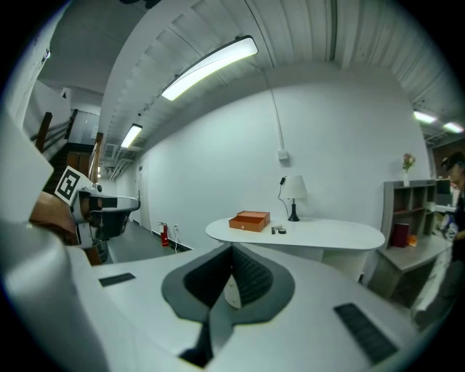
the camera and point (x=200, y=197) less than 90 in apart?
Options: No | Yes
Yes
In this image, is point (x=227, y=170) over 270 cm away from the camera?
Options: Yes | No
No
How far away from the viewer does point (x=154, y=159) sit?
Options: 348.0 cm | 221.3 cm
221.3 cm
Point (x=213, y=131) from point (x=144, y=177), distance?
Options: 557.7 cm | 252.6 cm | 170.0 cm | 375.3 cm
252.6 cm
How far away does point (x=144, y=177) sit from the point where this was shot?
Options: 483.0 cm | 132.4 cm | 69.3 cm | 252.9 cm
252.9 cm
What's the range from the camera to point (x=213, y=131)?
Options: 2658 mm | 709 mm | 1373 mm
1373 mm
